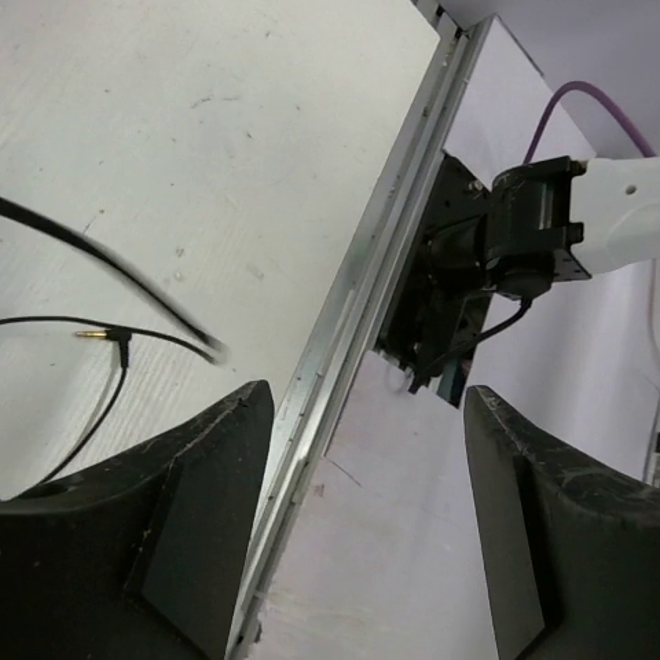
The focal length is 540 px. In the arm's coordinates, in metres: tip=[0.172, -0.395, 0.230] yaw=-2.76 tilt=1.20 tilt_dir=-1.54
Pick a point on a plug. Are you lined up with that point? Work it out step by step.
Plug: pixel (91, 333)
Spot straight below the gripper: (136, 414)
Error right in the picture ≈ -0.028 m
Error up in the picture ≈ 0.045 m
Picture right, in the arm's axes = (cos(yaw), sin(yaw)) = (cos(-2.76), sin(-2.76)) = (-0.928, -0.372)
Picture up, in the arm's axes = (-sin(yaw), cos(yaw)) = (0.372, -0.928)
Move = error right · picture right + error up · picture up = -0.028 · (-0.928, -0.372) + 0.045 · (0.372, -0.928) = (0.043, -0.031) m
New position = tip + move = (0.172, -0.395) + (0.043, -0.031) = (0.215, -0.426) m
Length of the move = √(0.043² + (-0.031)²) = 0.053 m
Lined up (within 0.02 m)? 0.053 ≥ 0.02, so no
